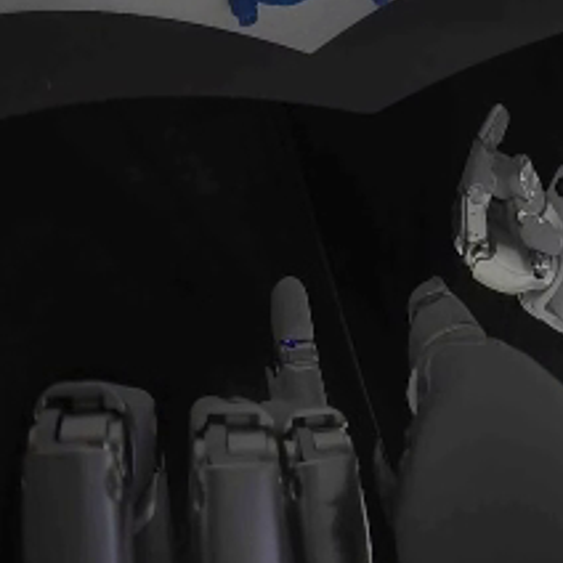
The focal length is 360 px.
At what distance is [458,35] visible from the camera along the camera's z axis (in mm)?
468

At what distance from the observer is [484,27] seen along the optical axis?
0.453 meters

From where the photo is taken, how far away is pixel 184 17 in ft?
0.859

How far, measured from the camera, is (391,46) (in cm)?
46.0

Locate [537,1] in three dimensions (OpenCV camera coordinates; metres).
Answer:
(0.331, -0.346, 0.372)

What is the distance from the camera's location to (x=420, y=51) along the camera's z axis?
1.658 ft

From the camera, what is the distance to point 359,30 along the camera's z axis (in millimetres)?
394

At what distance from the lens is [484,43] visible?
1.687ft

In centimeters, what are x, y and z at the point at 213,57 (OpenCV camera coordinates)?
(-7.4, -18.0, 34.3)

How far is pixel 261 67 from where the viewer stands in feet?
1.337

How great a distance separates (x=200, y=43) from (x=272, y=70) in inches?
5.25

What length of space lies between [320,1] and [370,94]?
1.204ft

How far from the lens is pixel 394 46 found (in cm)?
46.4

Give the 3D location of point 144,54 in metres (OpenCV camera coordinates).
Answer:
(-0.123, -0.157, 0.287)
